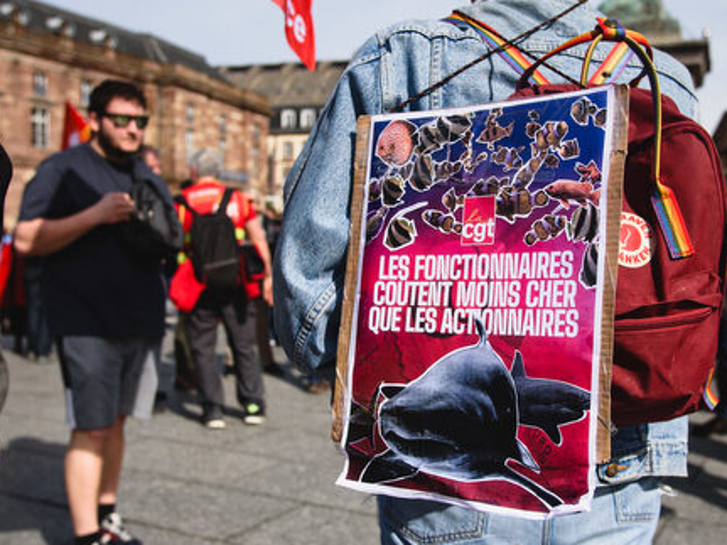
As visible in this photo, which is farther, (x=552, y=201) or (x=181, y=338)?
(x=181, y=338)

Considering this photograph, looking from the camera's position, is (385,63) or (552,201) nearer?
(552,201)

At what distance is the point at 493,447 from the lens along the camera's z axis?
119 centimetres

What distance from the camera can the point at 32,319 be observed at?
9.26 meters

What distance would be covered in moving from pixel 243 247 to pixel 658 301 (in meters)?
5.40

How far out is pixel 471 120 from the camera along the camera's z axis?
4.14ft

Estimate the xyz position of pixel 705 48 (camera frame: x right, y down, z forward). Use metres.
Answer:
(3.41, -2.23, 8.25)

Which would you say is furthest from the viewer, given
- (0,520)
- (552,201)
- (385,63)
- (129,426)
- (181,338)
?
(181,338)

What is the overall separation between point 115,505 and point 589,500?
301 centimetres

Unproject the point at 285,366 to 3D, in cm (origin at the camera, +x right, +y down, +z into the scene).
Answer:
(-81, 99, 885)

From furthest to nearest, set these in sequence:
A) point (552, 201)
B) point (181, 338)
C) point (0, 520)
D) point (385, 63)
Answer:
point (181, 338) → point (0, 520) → point (385, 63) → point (552, 201)

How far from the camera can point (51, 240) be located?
3194 mm

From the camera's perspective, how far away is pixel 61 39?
5258 centimetres

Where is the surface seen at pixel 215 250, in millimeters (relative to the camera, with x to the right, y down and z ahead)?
(-1049, -155, 6034)

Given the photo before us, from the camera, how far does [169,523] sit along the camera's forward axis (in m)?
3.84

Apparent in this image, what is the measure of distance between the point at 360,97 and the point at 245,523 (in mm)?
2861

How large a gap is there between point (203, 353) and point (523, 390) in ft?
17.1

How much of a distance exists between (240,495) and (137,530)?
642 mm

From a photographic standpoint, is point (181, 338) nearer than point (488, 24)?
No

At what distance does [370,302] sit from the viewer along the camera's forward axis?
4.20 feet

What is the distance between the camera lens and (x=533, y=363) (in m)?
1.16

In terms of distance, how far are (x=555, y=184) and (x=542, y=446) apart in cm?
37

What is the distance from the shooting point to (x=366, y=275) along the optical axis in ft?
4.24
